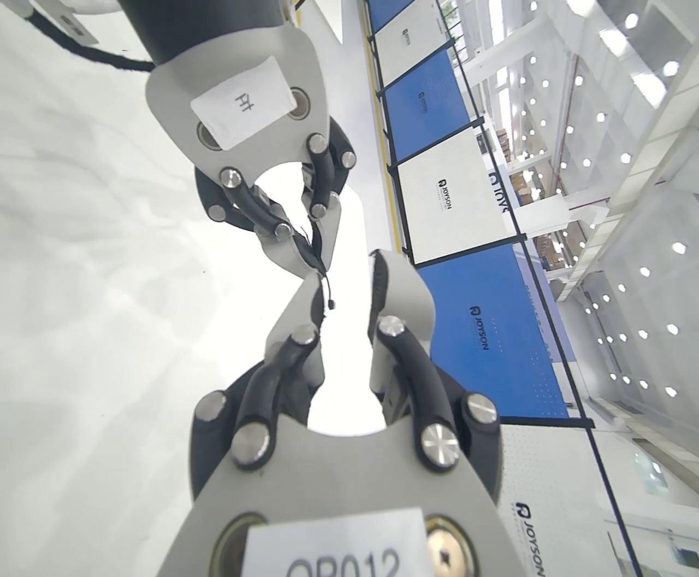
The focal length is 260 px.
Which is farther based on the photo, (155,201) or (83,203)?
(155,201)

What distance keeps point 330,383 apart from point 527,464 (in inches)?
81.15

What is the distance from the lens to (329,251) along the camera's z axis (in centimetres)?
16.2

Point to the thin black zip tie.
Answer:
(329, 293)

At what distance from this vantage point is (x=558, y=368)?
177.4cm

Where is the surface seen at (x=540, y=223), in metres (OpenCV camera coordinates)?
(3.445, -0.978, 4.534)

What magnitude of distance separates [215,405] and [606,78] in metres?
5.875

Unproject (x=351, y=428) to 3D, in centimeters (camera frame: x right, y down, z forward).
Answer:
(-0.1, 25.4, 41.1)

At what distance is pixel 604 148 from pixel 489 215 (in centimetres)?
381.9

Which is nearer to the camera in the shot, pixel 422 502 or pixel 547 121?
pixel 422 502

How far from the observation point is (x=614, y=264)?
4967 mm

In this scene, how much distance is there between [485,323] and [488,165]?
4.845 feet

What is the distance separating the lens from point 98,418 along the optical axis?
7.04 inches

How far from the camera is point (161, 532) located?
19.2cm

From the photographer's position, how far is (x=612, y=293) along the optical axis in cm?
539.5

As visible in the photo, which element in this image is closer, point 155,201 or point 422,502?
point 422,502

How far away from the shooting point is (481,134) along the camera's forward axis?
2.434 metres

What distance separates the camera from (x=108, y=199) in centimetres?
21.6
